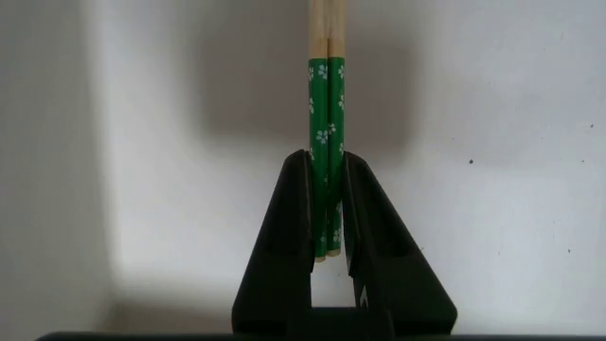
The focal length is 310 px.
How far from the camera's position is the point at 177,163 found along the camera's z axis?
0.561 ft

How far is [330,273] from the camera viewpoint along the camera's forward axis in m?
0.164

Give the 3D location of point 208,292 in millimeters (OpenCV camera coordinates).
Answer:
(-57, 75, 191)

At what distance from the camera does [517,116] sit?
151mm

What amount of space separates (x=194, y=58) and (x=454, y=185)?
0.487 feet

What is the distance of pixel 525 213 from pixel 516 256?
26mm

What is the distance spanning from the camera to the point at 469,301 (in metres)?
0.182

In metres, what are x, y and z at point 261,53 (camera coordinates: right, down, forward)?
(-0.019, -0.057, 0.151)

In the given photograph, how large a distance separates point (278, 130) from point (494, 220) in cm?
12.6

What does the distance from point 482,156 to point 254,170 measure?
11.9cm

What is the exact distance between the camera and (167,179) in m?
0.173

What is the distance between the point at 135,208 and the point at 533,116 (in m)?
0.216

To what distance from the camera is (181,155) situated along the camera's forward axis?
17.0 cm

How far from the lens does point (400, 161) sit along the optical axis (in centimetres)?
16.1

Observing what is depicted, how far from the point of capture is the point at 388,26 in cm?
14.3

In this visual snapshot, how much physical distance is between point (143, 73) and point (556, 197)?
0.734 feet

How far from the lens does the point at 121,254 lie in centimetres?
18.6

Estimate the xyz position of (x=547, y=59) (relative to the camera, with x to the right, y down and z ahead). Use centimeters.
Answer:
(11.4, -5.1, 14.2)
